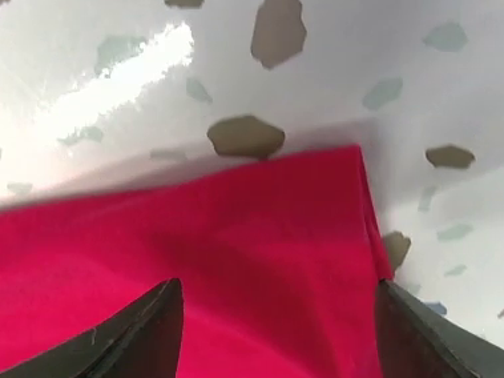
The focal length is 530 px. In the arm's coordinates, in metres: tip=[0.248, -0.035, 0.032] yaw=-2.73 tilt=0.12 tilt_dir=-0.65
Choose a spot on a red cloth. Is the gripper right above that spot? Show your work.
Red cloth: pixel (273, 248)
Spot straight below the gripper: (282, 235)
Error right in the picture ~ -0.003 m
Error up in the picture ~ -0.006 m
Picture right, in the arm's axes = (cos(yaw), sin(yaw)) = (cos(-2.73), sin(-2.73)) = (-0.916, -0.400)
Picture up, in the arm's axes = (-sin(yaw), cos(yaw)) = (0.400, -0.916)
Move = error right * picture right + error up * picture up = -0.003 * (-0.916, -0.400) + (-0.006) * (0.400, -0.916) = (0.000, 0.007) m
Target = tip + move = (0.248, -0.035) + (0.000, 0.007) = (0.248, -0.028) m
Length of the move = sqrt(0.000**2 + 0.007**2) = 0.007 m
Lined up (within 0.02 m)? 0.007 < 0.02, so yes
